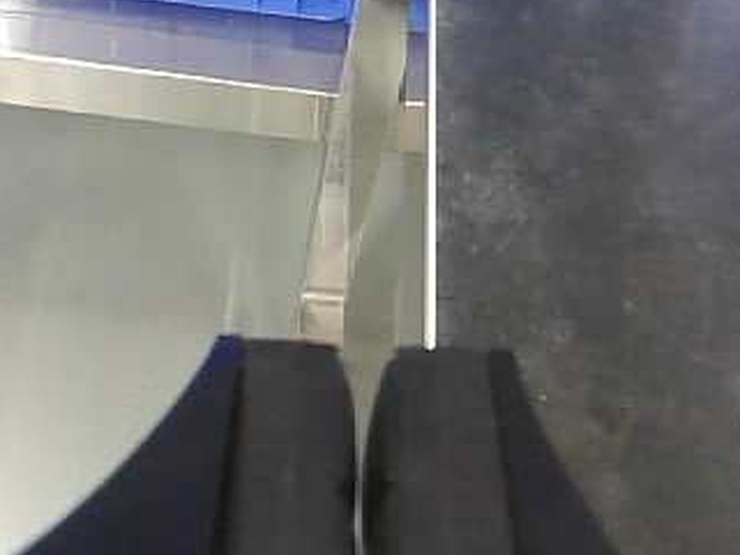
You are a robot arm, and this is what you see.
Work out how far the table located at [731, 132] is from the camera's viewpoint. (in centimetres)
28.6 cm

Quick check: how far is the point at [591, 107] from the table located at [731, 132], in centimetres?
3.5 cm

Which is closest to the camera between the point at [429, 436] and the point at [174, 256]?
The point at [429, 436]

